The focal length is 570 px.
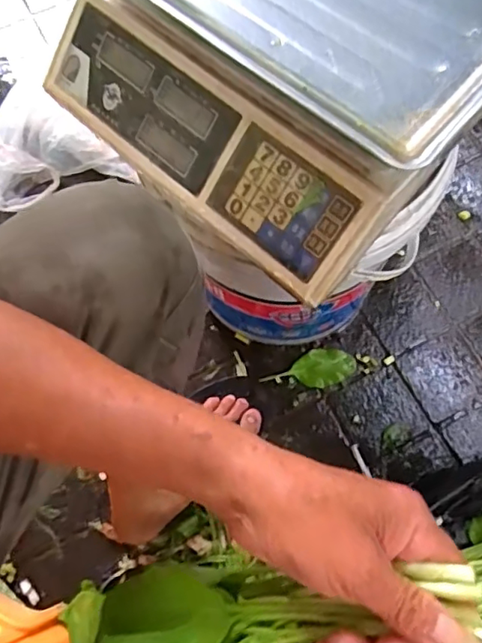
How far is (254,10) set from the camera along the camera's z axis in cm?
41.4

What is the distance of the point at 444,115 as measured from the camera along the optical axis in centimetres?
36.5

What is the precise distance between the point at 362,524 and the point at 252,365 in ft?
1.765

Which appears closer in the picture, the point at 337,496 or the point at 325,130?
the point at 337,496

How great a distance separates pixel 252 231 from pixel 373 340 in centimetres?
41.1

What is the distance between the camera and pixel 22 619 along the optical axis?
0.641 metres

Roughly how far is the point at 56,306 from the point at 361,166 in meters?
0.226

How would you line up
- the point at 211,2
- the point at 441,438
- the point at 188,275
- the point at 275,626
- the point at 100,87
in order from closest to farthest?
the point at 275,626 < the point at 188,275 < the point at 211,2 < the point at 100,87 < the point at 441,438

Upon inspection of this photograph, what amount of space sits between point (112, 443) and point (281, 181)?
0.231 m

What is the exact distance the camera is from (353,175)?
0.395 meters

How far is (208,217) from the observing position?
450mm

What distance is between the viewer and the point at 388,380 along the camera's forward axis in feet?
2.589

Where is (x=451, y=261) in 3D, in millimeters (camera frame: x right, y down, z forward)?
(311, -89, 835)

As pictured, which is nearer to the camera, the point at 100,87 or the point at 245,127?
the point at 245,127

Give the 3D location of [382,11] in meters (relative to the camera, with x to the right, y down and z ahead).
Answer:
(0.106, -0.233, 0.415)

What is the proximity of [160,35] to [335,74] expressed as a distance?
14.5 centimetres

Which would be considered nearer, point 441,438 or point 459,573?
point 459,573

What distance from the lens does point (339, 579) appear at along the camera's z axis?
25.5 cm

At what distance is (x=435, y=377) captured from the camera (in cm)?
78.4

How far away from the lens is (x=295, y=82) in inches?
15.38

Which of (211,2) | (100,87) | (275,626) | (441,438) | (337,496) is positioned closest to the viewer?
(337,496)

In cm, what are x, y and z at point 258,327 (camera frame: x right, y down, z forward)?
(2.2, 0.7, 73.3)

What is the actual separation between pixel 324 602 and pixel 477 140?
0.793 metres
